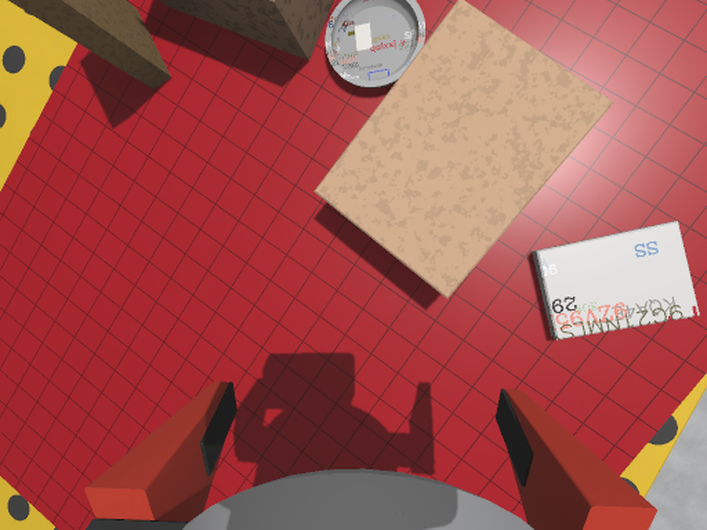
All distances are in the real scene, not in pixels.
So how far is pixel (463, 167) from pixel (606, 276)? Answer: About 8 centimeters
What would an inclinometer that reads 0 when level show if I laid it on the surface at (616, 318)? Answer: About 0°
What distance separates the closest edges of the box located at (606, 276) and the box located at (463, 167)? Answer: About 2 centimeters
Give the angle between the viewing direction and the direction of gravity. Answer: About 10°
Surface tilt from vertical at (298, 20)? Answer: About 0°
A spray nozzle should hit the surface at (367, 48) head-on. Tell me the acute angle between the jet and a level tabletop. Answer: About 90°
